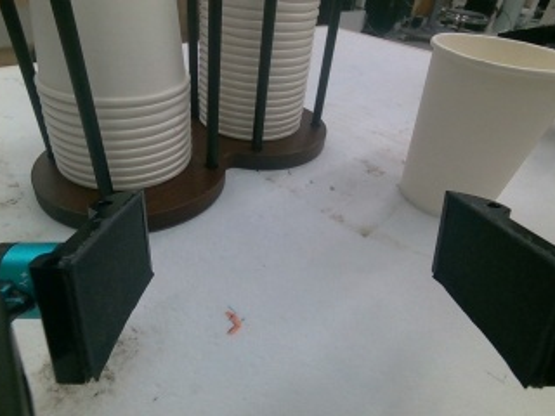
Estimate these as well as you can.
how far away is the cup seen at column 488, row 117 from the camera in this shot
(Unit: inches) Somewhere near 7.4 in.
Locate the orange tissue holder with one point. I can't answer that: there isn't an orange tissue holder in the photo.
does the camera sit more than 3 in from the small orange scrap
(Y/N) Y
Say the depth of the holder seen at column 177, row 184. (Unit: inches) 8.0 in.
